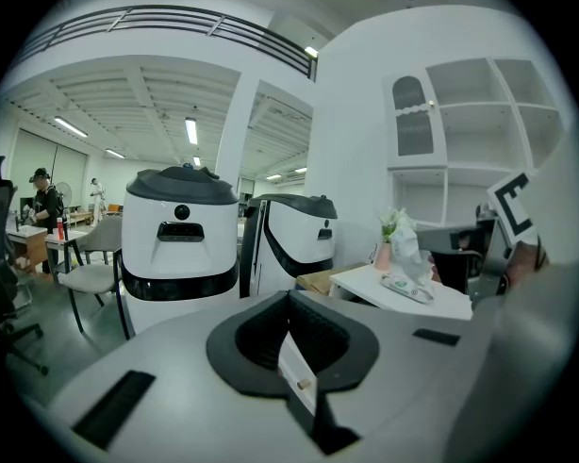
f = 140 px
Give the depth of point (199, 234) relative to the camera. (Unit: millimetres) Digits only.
477

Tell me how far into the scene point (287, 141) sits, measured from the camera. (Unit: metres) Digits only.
2.894

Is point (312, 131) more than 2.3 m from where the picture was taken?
No.

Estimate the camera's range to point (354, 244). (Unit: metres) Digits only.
1.045

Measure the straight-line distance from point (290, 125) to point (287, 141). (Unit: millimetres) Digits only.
655

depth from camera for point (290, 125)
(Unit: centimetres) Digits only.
225.0

